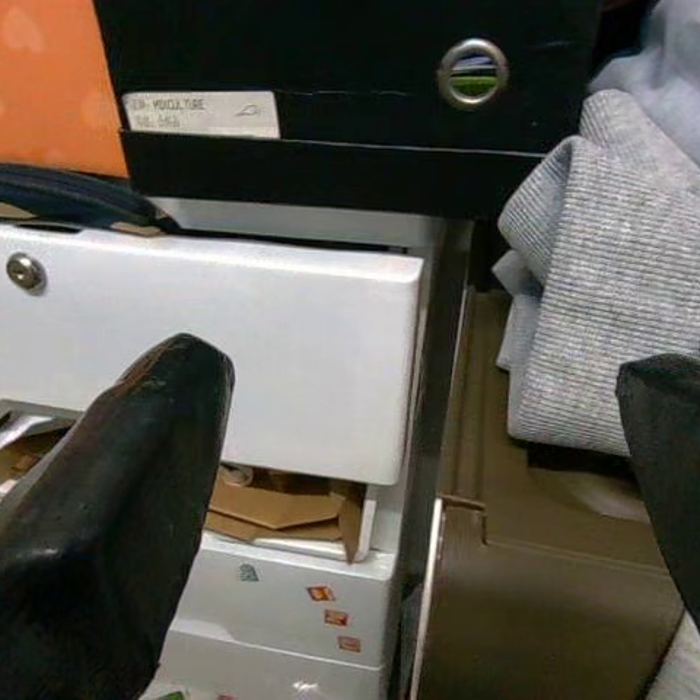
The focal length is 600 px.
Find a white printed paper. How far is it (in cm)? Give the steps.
Location: (165, 113)
Opposite edges: (201, 92), (201, 134)
Size in pixels = 134 − 92 = 42 px
True size ≈ 1.7 cm
Depth = focal length × true size ÷ size in pixels = 600 × 1.7 ÷ 42 = 24.3 cm
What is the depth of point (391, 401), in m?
0.315
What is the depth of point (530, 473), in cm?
19.5
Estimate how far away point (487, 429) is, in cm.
21.4
